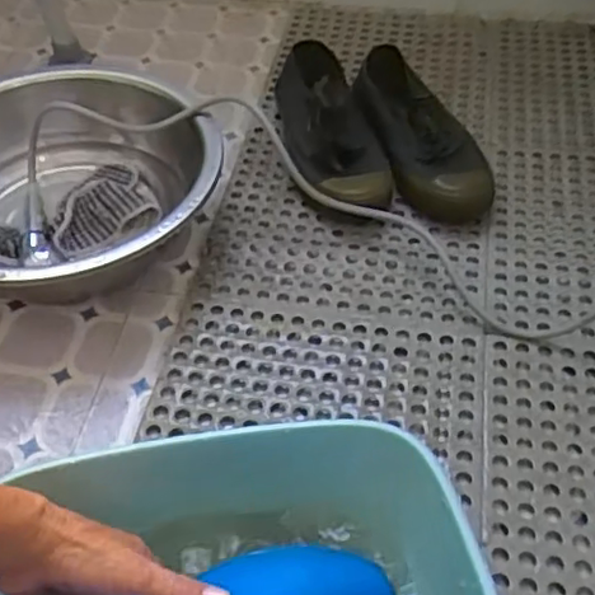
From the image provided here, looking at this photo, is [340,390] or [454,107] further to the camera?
[454,107]

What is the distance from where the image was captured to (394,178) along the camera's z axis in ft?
2.752

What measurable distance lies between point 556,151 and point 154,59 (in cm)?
55.2

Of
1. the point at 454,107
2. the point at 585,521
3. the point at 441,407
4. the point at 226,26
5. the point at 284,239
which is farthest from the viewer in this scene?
the point at 226,26

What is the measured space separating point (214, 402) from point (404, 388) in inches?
6.64

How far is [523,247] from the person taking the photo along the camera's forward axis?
79.8 centimetres

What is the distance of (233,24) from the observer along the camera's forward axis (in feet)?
3.804

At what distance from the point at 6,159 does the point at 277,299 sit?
0.350 meters

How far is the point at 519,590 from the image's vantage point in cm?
55.2

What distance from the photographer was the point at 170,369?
0.685 m

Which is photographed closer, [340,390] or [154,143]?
[340,390]

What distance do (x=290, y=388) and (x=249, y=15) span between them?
705mm

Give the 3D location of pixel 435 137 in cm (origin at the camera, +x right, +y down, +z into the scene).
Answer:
(15.6, -18.0, 86.9)

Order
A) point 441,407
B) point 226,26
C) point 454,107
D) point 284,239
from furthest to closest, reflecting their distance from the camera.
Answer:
point 226,26
point 454,107
point 284,239
point 441,407

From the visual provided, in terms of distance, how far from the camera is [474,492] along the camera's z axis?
60.6 centimetres

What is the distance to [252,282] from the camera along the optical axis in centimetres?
76.1

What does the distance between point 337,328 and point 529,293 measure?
196 mm

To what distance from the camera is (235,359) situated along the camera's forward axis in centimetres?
69.3

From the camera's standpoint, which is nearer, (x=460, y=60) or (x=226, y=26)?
(x=460, y=60)

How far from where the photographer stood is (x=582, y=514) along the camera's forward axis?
594 mm

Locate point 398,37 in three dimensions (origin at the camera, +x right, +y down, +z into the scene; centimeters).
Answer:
(14.2, -36.5, 108.1)

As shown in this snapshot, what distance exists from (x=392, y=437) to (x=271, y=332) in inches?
9.87

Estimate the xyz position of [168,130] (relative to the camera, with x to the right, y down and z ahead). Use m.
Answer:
(-0.138, -0.178, 0.812)
